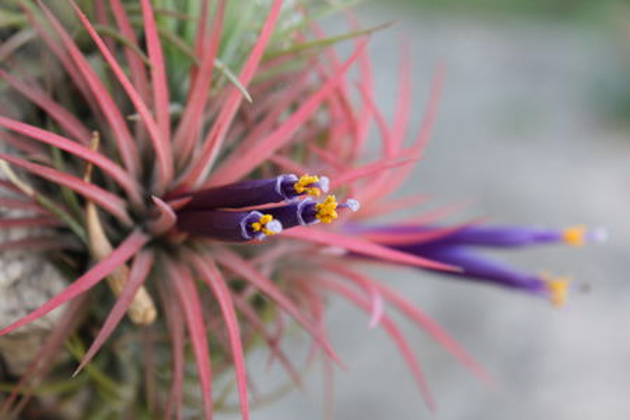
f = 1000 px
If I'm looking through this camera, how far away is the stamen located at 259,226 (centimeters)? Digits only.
18.2
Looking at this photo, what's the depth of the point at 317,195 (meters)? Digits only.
0.182
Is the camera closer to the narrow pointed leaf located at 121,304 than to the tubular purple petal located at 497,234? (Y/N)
Y
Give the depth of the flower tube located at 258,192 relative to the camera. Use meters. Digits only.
0.185
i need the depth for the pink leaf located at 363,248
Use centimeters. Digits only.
20.0
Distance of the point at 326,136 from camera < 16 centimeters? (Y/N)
N
